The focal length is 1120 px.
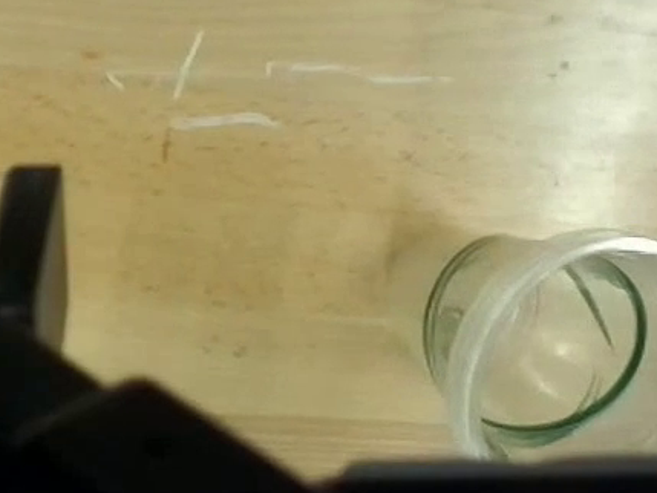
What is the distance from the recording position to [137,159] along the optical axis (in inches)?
16.57

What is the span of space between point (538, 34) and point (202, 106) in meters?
0.141

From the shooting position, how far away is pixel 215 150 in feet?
1.410

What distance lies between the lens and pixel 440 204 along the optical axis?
46.4 cm

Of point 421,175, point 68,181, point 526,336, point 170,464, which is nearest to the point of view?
point 170,464

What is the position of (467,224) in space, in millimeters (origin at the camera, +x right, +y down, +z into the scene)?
(56, -10, 470)

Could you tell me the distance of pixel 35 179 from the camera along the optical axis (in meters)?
0.142

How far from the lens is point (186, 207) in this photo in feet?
1.414

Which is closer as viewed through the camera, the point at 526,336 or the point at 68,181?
the point at 68,181

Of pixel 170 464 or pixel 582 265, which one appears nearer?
pixel 170 464

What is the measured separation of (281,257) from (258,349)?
38mm

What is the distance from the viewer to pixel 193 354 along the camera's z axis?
44.6 cm

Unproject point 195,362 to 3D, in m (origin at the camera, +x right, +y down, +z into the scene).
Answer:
(-0.053, 0.046, 0.446)

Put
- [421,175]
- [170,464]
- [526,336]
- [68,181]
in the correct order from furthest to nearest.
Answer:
[526,336] → [421,175] → [68,181] → [170,464]

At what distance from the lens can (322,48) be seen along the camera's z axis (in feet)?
1.424

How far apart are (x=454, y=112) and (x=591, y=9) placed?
7.1 cm

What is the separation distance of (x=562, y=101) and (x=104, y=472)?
40.8cm

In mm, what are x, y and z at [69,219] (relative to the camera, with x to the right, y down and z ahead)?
(-98, -10, 418)

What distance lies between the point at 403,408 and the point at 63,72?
19.8 cm

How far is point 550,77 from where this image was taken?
1.532 ft

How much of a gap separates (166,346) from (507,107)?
16.8 centimetres

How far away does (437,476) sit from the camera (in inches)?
3.86
